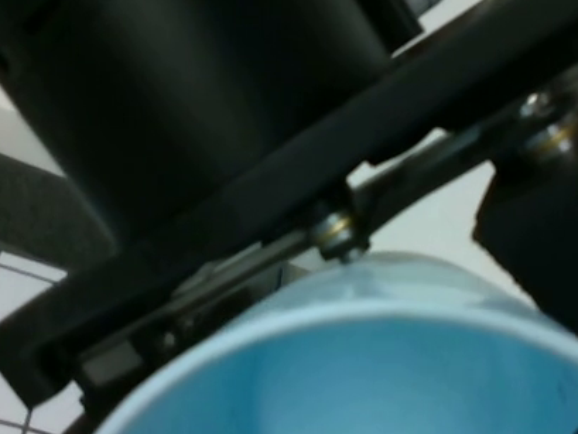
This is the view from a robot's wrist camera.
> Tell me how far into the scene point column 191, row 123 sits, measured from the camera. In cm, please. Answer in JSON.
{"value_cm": 13.7}
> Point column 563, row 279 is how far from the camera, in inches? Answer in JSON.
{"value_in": 5.2}
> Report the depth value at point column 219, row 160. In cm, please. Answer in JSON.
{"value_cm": 13.7}
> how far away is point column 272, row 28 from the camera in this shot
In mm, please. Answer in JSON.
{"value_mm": 138}
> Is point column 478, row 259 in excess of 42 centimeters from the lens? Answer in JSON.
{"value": true}
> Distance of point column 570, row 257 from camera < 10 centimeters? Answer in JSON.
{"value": false}
